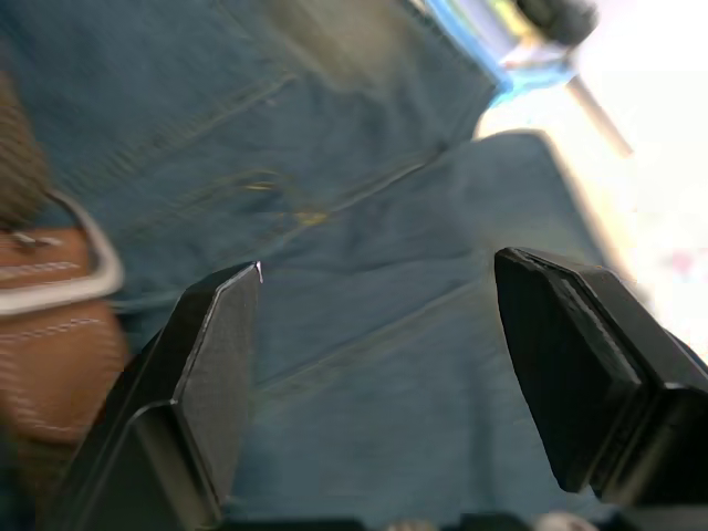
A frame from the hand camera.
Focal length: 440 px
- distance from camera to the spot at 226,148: 9 in.
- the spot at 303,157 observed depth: 11 in.
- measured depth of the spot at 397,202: 12 in.
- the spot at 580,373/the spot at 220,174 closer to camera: The spot at 580,373.
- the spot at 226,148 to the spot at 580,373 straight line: 8 in.
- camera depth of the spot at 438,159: 14 in.
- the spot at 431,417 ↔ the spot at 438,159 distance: 8 in.
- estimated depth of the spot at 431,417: 10 in.
